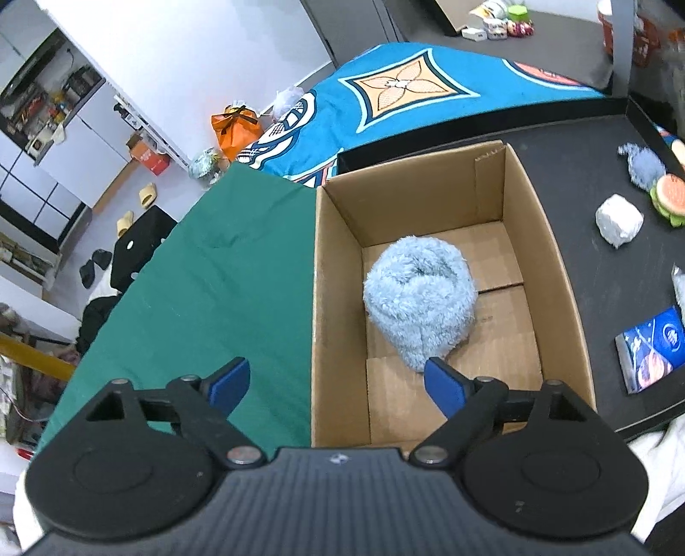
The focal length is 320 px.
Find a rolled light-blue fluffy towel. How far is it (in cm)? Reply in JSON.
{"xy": [422, 295], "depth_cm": 18.6}
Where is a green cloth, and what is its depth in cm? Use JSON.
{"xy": [222, 274], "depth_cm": 37.5}
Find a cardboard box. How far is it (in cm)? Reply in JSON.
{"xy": [557, 274], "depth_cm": 14.1}
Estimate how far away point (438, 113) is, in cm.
34.8
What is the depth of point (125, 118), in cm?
108.4
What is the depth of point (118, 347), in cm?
40.7
